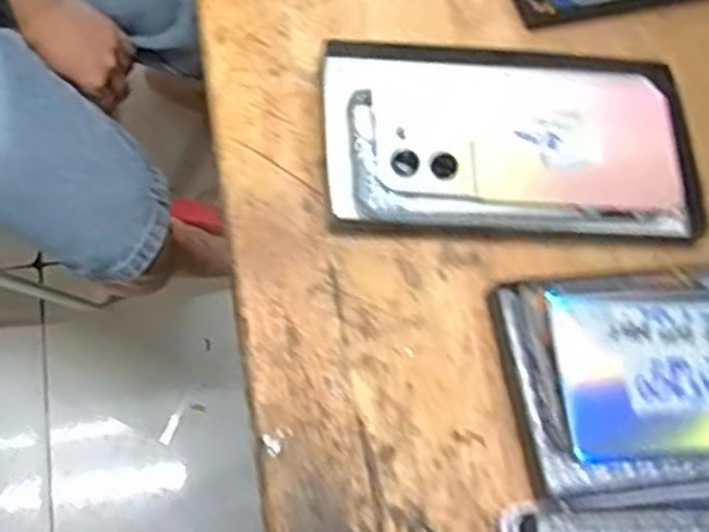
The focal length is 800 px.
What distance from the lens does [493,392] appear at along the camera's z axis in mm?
390

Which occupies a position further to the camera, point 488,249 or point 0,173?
point 0,173

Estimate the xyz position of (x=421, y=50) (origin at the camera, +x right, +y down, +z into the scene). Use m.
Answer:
(0.034, -0.116, 0.433)

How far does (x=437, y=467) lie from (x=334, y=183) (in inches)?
5.50

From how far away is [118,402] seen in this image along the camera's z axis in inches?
39.78

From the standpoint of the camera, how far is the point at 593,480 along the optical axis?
1.197 ft

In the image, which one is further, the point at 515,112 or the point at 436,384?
the point at 515,112

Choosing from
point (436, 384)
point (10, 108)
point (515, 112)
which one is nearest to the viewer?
point (436, 384)

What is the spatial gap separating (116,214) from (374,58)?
28.4cm

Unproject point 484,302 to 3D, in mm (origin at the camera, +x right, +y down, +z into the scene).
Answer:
(60, 16, 398)

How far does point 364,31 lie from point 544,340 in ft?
0.622

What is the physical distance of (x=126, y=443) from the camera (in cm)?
100.4

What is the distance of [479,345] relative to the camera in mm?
394

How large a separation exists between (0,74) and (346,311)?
14.98 inches

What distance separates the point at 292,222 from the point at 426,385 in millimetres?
99

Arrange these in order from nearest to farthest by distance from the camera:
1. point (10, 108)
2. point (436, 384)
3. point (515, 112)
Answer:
point (436, 384)
point (515, 112)
point (10, 108)

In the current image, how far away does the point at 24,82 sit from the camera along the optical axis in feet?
1.962

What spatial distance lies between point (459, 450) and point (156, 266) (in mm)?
353

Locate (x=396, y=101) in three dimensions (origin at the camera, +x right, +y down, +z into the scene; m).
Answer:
(0.020, -0.086, 0.418)

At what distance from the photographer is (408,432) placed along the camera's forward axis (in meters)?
0.370

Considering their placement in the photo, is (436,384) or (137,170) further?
(137,170)

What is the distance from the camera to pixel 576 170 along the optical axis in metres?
0.422

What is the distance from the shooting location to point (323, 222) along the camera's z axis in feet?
1.296
